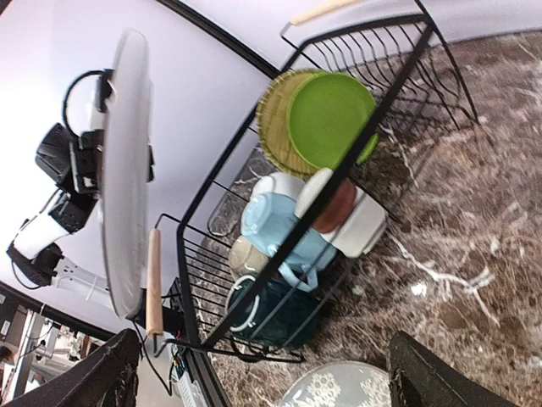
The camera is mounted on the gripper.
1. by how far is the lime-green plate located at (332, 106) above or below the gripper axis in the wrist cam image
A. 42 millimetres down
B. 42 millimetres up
B. 42 millimetres up
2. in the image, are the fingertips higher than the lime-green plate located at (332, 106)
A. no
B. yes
A. no
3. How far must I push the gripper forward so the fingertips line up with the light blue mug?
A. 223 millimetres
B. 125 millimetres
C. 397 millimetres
A. 223 millimetres
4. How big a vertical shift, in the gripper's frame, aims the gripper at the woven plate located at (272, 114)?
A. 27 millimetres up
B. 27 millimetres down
A. 27 millimetres up
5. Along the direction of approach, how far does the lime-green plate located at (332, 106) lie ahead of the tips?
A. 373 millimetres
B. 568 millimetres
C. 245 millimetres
A. 373 millimetres
